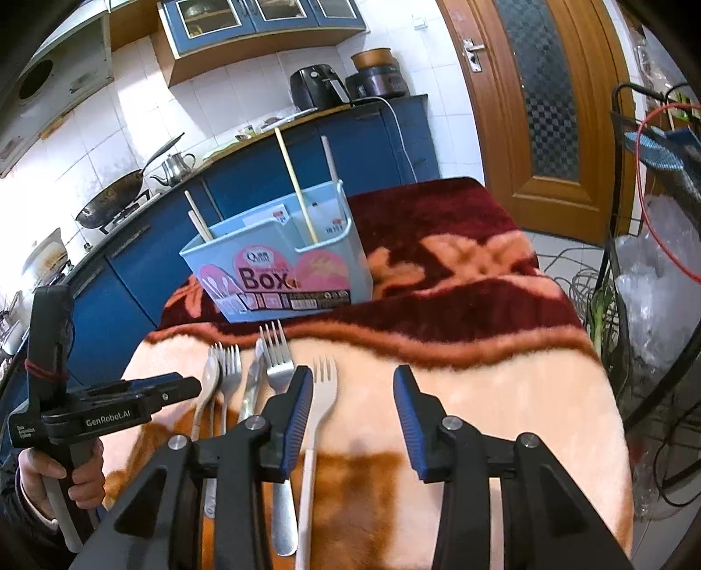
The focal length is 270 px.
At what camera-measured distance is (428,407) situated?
0.290 ft

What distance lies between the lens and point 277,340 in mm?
252

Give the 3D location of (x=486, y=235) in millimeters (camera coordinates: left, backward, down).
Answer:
(-157, -277, -80)

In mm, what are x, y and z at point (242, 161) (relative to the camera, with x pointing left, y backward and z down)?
(351, -726, -459)

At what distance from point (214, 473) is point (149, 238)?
2.672 ft

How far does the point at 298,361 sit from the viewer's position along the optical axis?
22.7cm

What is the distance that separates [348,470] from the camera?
0.144 meters

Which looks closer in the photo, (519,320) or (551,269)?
(519,320)

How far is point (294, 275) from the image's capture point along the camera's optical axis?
0.246 metres

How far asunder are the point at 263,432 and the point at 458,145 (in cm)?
161.6

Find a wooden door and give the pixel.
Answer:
(543, 100)

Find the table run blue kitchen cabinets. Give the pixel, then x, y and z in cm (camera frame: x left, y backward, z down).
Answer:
(145,250), at (60.9, -61.1, -16.0)

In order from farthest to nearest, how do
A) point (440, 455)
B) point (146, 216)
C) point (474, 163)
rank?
point (474, 163) → point (146, 216) → point (440, 455)

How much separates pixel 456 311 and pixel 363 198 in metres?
0.351

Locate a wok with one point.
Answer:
[111,200]

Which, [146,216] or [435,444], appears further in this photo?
[146,216]

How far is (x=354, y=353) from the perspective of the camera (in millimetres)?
215

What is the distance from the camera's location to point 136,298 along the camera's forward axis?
2.061 feet

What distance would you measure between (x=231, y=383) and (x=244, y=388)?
17mm

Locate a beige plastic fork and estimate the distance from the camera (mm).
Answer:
(321, 394), 194 mm

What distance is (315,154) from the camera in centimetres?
89.3
